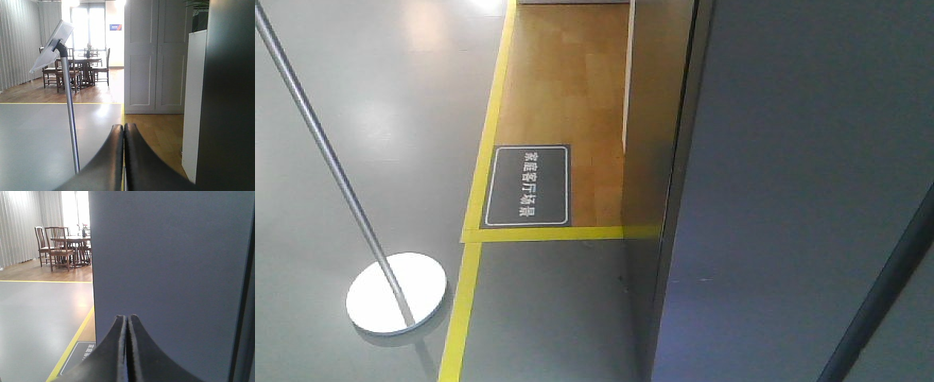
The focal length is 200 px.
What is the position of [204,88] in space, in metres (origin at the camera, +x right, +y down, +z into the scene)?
(0.429, 0.005, 1.025)

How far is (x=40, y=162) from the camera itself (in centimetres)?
185.4

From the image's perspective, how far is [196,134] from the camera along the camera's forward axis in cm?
133.3

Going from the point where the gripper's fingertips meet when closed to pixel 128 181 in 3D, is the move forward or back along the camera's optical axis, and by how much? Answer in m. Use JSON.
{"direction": "back", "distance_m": 0.036}

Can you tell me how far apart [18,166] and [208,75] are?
1.766 m

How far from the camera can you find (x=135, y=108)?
273.0 centimetres

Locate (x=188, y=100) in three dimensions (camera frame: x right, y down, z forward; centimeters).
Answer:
(50.7, 9.8, 148.9)

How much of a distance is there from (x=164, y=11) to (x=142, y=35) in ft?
1.279

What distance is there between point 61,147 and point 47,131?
1.587 ft

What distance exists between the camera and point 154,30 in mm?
2480

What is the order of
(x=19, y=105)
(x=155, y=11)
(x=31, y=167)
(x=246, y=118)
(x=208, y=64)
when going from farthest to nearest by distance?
(x=19, y=105) → (x=155, y=11) → (x=31, y=167) → (x=208, y=64) → (x=246, y=118)

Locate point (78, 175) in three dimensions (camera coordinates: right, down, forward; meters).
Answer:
(-0.015, 0.030, 0.068)

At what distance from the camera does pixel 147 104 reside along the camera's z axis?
270.9 cm

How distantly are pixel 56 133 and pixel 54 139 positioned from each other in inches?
5.92

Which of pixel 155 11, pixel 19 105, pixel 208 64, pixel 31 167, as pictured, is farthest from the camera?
pixel 19 105

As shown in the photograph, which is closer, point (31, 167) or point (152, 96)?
point (31, 167)

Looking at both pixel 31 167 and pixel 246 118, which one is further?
pixel 31 167

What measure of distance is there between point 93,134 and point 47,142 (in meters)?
0.506

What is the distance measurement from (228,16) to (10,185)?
5.986 ft

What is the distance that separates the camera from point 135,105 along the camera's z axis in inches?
107.03

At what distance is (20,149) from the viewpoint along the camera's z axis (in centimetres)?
208.1

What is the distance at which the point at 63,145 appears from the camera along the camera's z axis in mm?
2129

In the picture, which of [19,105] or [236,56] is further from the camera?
[19,105]

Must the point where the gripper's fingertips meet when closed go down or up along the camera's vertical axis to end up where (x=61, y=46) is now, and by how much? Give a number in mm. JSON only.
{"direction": "up", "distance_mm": 188}

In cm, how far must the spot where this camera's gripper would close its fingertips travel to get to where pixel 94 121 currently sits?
260.4

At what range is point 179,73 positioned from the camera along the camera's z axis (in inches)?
102.43

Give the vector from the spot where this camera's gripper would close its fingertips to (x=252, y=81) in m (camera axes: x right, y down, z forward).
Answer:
(0.435, -0.049, 0.540)
